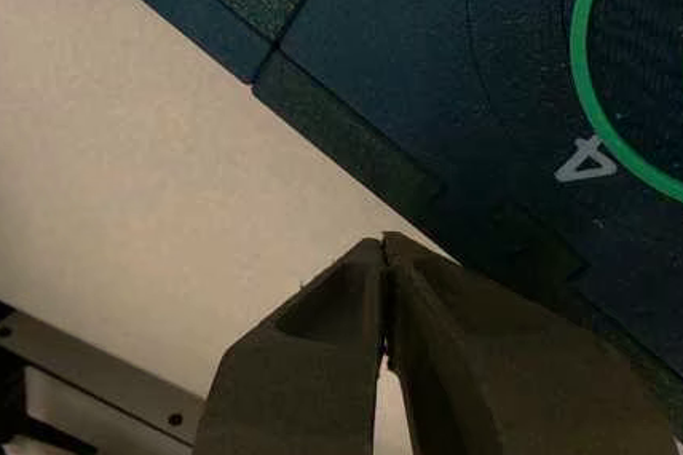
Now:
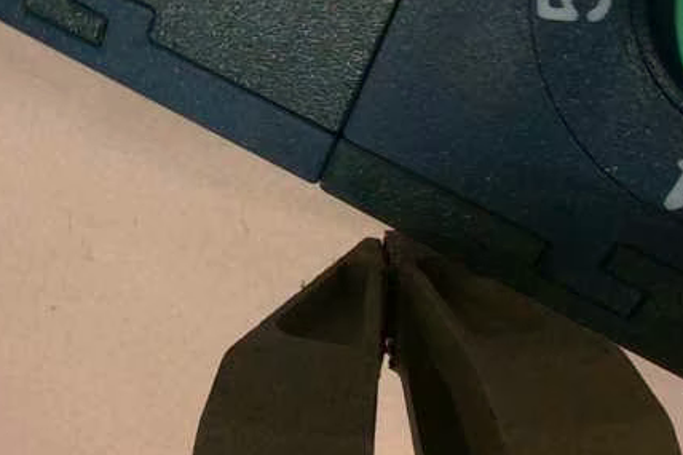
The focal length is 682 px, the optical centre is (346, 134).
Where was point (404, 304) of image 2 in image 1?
on the gripper
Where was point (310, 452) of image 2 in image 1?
on the gripper
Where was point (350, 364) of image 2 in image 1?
on the gripper
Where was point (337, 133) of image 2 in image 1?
moved
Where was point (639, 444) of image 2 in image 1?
on the gripper
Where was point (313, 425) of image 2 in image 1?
on the gripper
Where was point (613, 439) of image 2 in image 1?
on the gripper
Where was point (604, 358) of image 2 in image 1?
on the gripper
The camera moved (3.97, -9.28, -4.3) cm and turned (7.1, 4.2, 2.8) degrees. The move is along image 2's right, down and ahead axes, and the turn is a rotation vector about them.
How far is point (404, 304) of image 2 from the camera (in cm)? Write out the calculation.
In image 1: it moves with the camera, so can't triangulate
Estimated depth ≈ 11.8 cm
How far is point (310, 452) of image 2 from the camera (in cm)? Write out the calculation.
In image 1: it moves with the camera, so can't triangulate
Estimated depth ≈ 7.0 cm
